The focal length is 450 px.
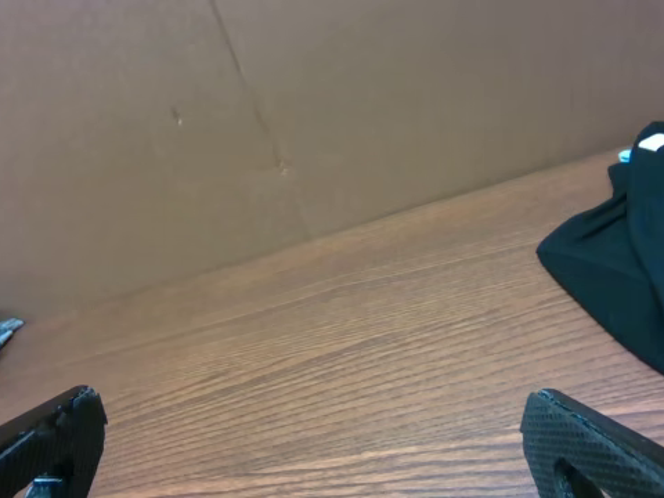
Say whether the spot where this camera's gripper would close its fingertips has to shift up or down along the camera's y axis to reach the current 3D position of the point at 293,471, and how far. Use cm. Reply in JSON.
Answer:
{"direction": "down", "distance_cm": 12.1}

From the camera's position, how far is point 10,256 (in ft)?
2.243

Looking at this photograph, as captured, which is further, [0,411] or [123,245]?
[123,245]

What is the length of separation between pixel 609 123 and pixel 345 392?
472 millimetres

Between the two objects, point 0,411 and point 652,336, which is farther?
point 0,411

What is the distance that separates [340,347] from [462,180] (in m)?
0.310

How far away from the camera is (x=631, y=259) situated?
0.364 metres

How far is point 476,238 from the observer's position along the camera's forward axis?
0.501 m

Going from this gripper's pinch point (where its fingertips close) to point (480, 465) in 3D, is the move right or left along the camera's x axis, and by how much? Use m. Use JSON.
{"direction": "right", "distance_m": 0.093}

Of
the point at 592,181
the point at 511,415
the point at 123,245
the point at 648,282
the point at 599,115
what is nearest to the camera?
the point at 511,415

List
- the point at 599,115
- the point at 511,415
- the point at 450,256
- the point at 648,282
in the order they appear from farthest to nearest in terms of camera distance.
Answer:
1. the point at 599,115
2. the point at 450,256
3. the point at 648,282
4. the point at 511,415

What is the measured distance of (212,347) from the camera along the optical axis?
0.488m

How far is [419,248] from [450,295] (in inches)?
4.26

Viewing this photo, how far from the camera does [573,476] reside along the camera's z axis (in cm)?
8.4

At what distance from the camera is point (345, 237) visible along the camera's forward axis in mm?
621

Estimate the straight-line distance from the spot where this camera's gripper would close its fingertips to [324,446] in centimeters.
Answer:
25.1

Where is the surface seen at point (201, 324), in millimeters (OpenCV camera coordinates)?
(-160, 92, 541)

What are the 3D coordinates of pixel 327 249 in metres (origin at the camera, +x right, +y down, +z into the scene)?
(-0.007, 0.001, 0.607)

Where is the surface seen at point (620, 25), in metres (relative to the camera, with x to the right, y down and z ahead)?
(0.321, -0.249, 0.509)

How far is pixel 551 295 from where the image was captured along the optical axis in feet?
1.250

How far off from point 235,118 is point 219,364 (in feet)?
0.999

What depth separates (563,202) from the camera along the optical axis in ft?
1.649

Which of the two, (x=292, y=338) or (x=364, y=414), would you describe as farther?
(x=292, y=338)

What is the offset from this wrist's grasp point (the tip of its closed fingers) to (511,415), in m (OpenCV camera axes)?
(0.120, 0.074, 0.200)

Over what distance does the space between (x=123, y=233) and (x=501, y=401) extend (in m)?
0.565

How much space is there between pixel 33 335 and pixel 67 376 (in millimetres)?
219

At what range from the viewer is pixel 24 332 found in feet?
2.375
